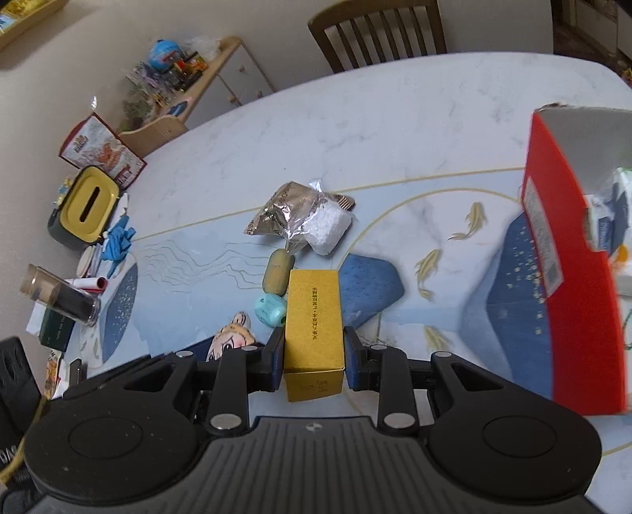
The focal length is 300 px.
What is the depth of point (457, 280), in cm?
23.7
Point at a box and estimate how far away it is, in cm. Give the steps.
Location: (315, 354)
Edges: (285, 335), (342, 335)
Apparent span = 342 - 285 = 57 px
Actual span ≈ 2.6 cm
Distance = focal length * actual span / apparent span = 300 * 2.6 / 57 = 13.7 cm
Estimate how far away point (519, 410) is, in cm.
5.1
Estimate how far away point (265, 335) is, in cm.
29.1
